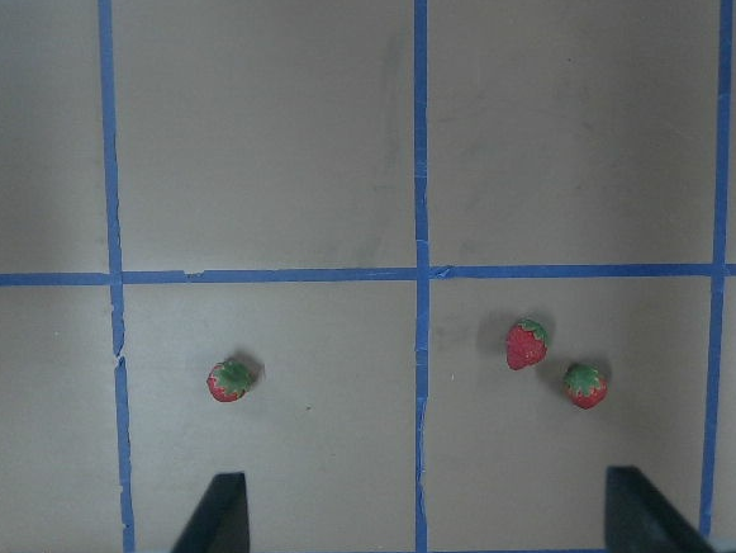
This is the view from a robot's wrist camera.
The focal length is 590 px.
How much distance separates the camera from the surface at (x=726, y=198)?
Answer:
45.4 centimetres
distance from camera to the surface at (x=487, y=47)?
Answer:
44.6 centimetres
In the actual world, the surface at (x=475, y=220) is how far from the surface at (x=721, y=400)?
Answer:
24.9 centimetres
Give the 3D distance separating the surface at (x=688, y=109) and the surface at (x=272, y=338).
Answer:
37.0 centimetres
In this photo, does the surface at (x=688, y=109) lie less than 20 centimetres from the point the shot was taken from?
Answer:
No
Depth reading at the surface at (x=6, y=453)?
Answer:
48.4 centimetres
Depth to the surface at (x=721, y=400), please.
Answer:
47.2 centimetres
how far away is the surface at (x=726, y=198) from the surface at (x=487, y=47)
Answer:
22.1 centimetres
